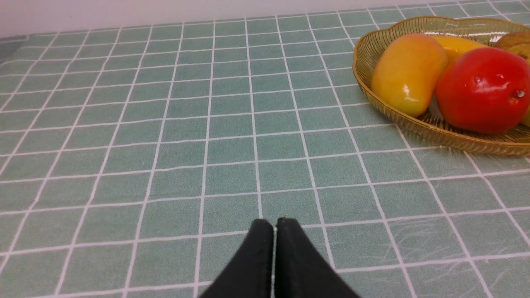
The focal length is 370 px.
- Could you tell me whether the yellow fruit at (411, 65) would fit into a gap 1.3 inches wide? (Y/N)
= N
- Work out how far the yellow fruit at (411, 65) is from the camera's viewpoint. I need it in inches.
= 13.6
